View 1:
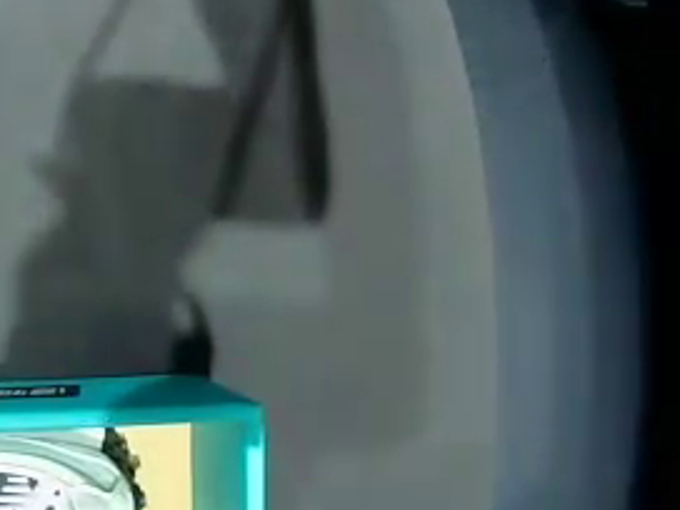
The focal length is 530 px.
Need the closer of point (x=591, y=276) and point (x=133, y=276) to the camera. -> Point (x=133, y=276)
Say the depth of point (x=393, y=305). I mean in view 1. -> 42.3cm
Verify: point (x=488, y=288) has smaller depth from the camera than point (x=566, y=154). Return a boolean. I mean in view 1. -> True
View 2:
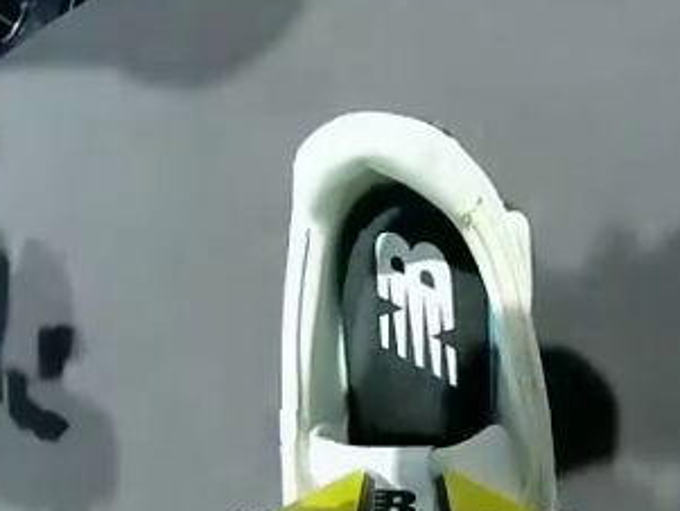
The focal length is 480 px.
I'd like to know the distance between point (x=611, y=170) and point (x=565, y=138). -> 2.8cm
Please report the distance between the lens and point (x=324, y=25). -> 26.7cm
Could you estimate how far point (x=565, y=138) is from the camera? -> 21.5cm
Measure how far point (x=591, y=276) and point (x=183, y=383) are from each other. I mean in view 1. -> 46.3cm
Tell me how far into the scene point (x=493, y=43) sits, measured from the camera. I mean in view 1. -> 52.5cm
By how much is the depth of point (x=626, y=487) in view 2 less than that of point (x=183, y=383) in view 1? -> 11.6cm
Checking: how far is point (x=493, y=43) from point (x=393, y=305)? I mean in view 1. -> 31.4cm
